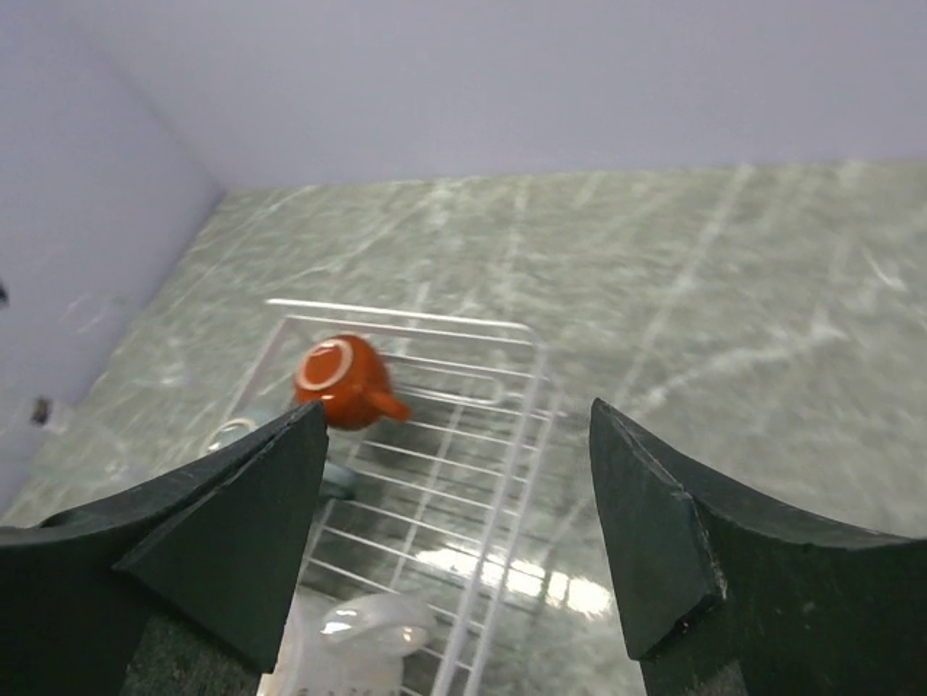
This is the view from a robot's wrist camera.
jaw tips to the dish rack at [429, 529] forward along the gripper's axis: 10.7 centimetres
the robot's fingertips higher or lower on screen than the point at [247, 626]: higher
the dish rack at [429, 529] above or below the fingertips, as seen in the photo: below
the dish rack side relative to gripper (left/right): left
